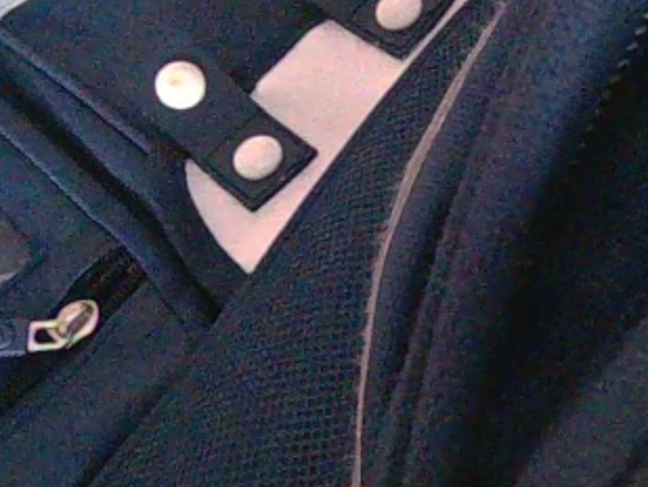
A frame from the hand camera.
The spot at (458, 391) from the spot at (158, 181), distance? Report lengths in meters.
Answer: 0.172 m
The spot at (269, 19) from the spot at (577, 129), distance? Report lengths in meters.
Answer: 0.197 m
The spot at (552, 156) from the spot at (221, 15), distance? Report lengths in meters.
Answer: 0.204 m
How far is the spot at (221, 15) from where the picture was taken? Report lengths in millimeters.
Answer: 257 mm
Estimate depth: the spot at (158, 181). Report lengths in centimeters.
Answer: 23.0 cm
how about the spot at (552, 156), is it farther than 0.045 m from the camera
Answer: yes
